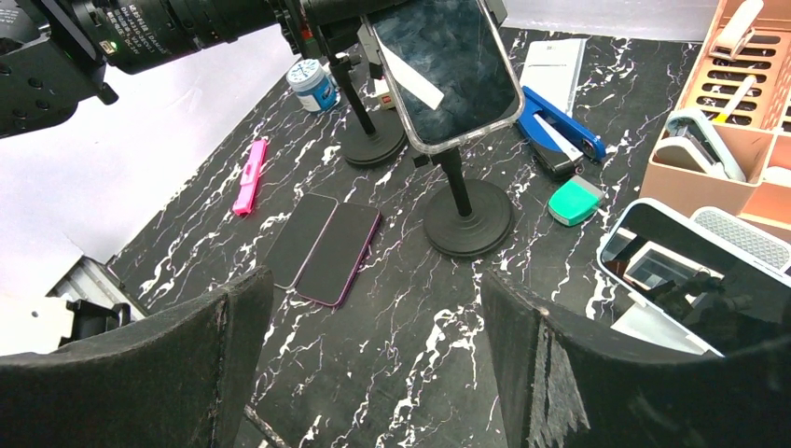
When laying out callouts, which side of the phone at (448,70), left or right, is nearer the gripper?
left
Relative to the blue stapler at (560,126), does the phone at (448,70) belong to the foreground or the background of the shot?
the foreground
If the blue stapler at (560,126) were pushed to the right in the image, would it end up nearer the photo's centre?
no
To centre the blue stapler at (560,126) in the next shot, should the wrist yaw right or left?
right
